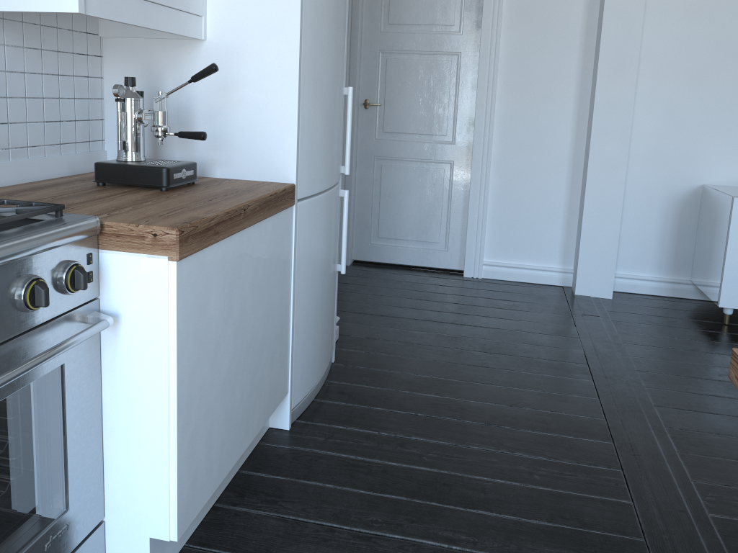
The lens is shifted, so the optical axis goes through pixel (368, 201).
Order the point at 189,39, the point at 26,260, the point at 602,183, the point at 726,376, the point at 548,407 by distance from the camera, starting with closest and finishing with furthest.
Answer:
1. the point at 26,260
2. the point at 189,39
3. the point at 548,407
4. the point at 726,376
5. the point at 602,183

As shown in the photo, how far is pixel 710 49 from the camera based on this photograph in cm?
381

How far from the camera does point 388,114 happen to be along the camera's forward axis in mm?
4321

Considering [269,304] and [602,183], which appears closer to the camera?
[269,304]

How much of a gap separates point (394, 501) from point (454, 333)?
1.45m

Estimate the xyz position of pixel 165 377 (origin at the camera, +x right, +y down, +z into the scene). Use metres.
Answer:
(-0.45, 0.39, 1.39)

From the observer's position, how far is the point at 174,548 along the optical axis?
5.23 feet

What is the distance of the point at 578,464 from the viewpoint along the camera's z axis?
211 cm

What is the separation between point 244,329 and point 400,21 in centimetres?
295

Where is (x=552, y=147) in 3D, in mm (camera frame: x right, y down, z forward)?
(1179, -345, 4081)

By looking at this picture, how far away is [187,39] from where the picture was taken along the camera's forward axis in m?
2.10

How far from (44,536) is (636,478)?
1706 mm

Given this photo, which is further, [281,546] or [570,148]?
[570,148]

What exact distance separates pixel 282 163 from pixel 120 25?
71cm

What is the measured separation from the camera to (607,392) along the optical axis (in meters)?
2.65

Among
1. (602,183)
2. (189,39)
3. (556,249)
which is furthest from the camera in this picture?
(556,249)

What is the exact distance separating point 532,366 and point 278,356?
4.40 feet

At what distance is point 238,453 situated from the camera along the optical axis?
1.79m

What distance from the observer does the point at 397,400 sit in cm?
249

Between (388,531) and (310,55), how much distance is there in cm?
146

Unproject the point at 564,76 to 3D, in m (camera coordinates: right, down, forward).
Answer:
(1.23, -0.78, 4.00)

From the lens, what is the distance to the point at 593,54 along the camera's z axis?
3.95 metres

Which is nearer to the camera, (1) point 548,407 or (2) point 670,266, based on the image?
(1) point 548,407
